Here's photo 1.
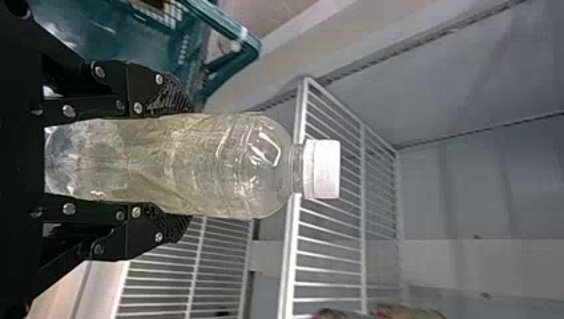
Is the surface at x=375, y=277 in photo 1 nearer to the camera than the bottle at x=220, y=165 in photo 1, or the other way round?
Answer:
the bottle at x=220, y=165 in photo 1
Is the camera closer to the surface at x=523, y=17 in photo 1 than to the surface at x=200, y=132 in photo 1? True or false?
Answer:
false
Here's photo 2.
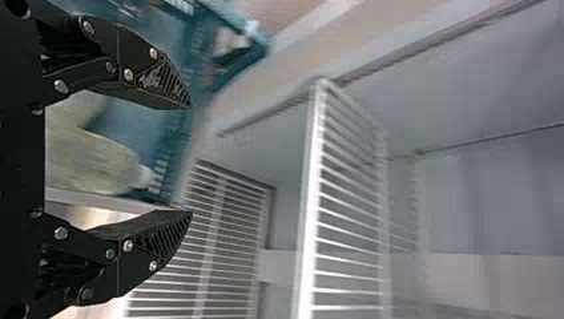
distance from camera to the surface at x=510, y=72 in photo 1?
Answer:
38.1cm
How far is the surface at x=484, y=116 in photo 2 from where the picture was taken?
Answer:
43.7cm
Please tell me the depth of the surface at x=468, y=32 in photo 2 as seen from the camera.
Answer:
30.0cm
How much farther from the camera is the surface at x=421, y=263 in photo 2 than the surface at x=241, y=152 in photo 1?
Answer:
38.2cm
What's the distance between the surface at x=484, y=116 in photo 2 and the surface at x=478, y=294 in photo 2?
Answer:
28.0cm
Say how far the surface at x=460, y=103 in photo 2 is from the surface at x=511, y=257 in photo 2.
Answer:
25.2cm
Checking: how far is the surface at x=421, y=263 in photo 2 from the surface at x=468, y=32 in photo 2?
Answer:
39.2cm
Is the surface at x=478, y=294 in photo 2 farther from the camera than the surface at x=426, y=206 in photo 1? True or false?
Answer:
false
